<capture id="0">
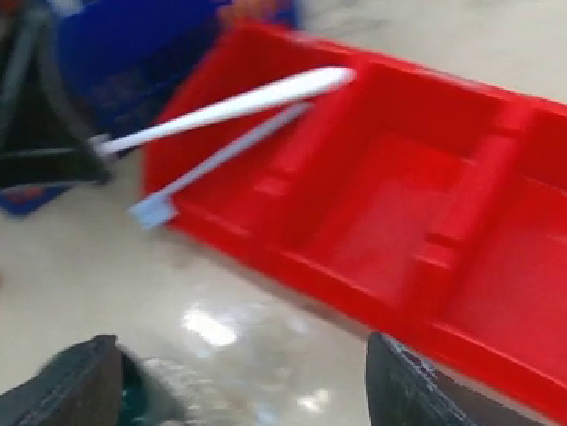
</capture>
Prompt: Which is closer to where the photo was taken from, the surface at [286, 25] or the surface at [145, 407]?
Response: The surface at [145, 407]

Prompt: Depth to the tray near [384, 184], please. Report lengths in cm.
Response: 50.4 cm

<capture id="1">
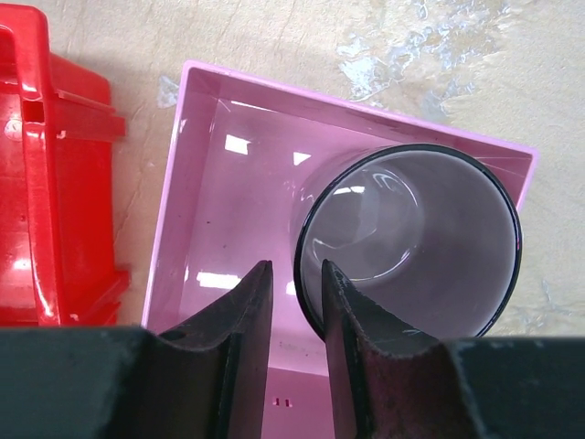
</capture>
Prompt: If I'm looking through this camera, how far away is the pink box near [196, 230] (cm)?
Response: 21.4 cm

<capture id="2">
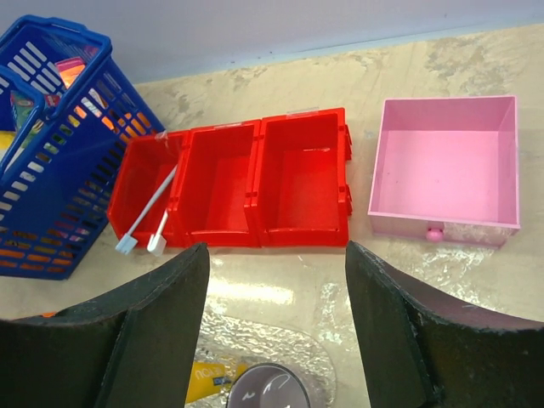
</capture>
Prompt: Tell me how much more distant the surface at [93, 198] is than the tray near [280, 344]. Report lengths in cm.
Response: 12.7 cm

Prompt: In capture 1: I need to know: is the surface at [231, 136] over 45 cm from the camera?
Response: No

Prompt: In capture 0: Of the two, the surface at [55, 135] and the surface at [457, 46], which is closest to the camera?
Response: The surface at [55, 135]

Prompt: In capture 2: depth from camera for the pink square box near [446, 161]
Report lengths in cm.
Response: 45.0 cm

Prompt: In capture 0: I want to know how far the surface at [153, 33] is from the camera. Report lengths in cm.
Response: 49.6 cm

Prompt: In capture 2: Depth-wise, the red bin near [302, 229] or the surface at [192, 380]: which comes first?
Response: The surface at [192, 380]

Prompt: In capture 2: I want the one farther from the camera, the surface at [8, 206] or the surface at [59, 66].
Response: The surface at [59, 66]

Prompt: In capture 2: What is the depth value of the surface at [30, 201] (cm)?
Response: 47.1 cm

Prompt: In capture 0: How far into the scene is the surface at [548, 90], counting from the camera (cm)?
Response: 52.3 cm

